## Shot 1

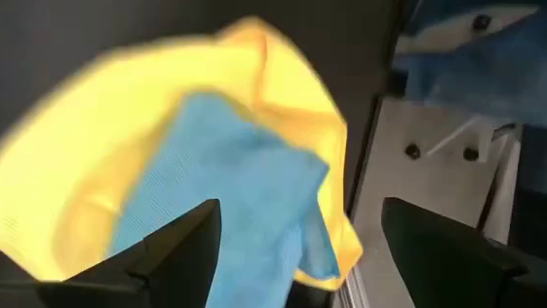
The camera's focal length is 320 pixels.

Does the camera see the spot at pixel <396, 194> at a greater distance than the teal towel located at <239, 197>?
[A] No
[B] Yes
B
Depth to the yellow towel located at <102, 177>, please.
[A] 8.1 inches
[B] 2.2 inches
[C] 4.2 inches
A
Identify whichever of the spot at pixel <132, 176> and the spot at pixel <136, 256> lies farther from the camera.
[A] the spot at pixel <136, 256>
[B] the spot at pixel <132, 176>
B
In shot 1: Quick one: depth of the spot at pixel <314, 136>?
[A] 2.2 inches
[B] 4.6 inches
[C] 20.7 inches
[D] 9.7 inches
D
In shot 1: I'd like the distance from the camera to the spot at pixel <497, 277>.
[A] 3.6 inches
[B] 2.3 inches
B
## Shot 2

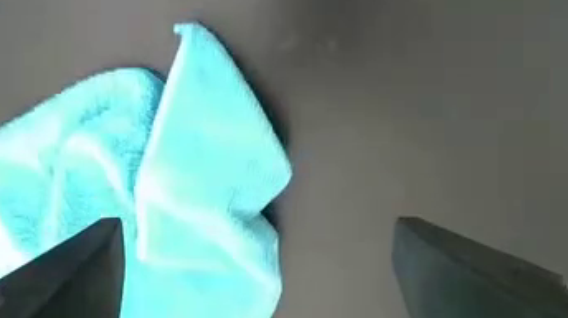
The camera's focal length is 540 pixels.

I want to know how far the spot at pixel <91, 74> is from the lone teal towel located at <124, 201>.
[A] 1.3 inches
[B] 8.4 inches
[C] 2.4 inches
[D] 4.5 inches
C
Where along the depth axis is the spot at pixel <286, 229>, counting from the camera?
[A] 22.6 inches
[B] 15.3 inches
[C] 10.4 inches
C
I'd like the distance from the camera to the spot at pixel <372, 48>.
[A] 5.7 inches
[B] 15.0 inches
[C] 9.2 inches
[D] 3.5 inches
C
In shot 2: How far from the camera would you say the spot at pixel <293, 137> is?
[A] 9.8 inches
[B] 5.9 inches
A
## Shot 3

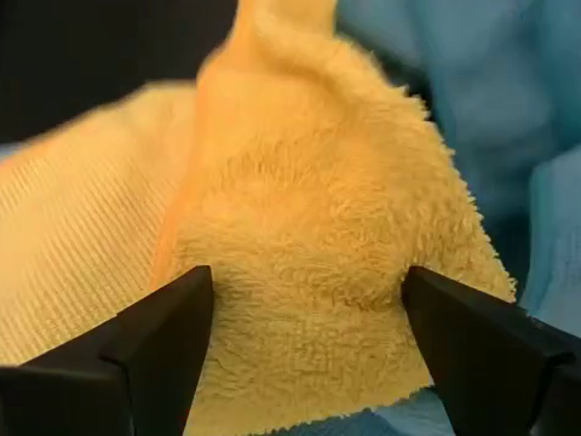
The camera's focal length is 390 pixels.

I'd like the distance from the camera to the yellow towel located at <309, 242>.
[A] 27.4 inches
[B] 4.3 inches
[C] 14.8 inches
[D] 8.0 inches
B
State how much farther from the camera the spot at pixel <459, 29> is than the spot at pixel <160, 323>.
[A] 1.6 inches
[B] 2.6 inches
B
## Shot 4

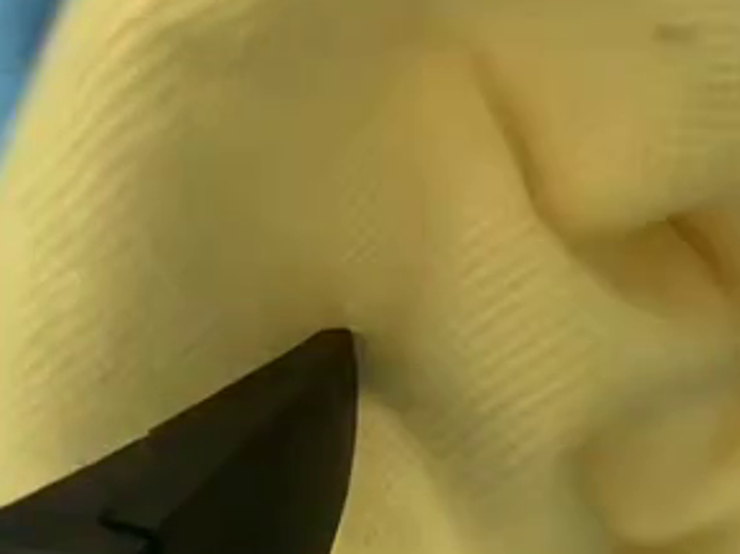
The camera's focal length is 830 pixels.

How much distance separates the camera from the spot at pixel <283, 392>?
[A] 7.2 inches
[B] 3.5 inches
B
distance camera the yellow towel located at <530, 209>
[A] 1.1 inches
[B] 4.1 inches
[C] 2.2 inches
B
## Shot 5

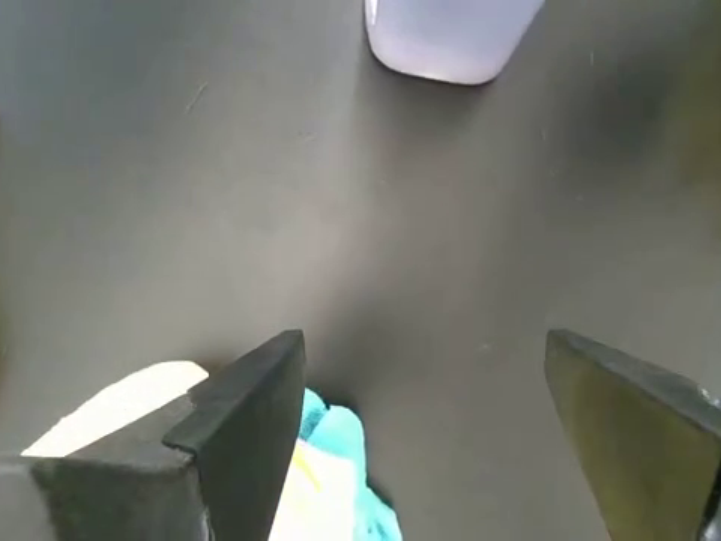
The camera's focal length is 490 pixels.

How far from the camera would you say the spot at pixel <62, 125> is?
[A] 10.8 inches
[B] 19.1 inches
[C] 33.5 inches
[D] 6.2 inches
A
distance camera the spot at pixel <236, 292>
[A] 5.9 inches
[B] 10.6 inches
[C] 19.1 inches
B
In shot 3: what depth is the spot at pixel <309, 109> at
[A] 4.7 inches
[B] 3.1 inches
A
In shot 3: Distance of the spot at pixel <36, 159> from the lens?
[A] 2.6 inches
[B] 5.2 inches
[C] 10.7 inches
B
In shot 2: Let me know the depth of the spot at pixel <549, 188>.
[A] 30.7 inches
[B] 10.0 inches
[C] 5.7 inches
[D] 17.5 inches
B
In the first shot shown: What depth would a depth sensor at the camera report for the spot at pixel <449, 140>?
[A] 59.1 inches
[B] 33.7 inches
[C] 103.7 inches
A
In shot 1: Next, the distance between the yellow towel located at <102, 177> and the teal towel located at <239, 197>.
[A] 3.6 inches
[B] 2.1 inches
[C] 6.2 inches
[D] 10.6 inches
A
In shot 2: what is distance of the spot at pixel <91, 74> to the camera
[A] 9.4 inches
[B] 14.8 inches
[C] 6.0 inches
A
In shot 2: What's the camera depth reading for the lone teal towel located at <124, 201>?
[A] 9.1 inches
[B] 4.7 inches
A
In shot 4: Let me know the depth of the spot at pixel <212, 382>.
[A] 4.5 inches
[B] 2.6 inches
A
